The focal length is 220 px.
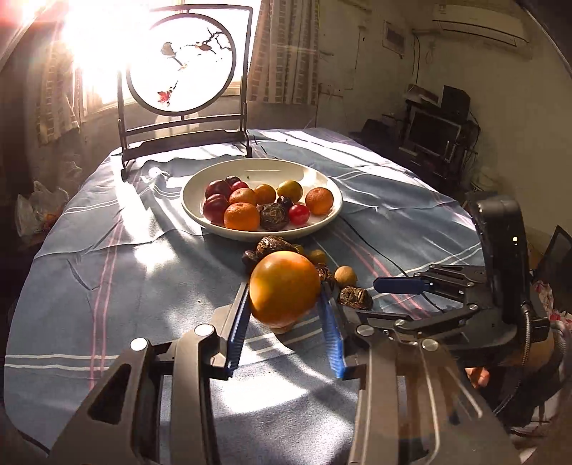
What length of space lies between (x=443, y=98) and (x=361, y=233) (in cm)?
154.9

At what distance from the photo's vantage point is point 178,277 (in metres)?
0.224

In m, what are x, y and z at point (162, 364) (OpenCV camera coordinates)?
(-0.045, 0.048, 0.062)

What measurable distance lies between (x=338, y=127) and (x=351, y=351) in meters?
1.599

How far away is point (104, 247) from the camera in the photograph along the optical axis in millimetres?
241

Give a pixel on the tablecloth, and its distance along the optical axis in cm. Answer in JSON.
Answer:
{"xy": [107, 286], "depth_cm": 19.5}

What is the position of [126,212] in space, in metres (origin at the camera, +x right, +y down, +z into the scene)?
(-0.273, -0.039, 0.310)

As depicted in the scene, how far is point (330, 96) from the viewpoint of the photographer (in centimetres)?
126.7

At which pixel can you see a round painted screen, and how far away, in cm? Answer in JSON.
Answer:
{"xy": [180, 64], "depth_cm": 38.9}

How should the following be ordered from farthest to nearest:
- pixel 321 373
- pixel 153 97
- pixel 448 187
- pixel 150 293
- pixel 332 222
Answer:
1. pixel 448 187
2. pixel 153 97
3. pixel 332 222
4. pixel 150 293
5. pixel 321 373

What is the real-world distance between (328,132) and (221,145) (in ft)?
1.566

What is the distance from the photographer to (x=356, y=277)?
229 mm

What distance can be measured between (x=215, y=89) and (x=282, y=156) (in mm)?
277

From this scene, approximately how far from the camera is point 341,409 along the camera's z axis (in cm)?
11.6

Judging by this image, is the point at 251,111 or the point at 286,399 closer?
the point at 286,399

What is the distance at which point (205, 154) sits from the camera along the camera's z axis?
566mm

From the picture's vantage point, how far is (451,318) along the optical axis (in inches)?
4.49

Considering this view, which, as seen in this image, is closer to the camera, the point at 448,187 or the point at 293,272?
the point at 293,272

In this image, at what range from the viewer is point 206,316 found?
0.629ft
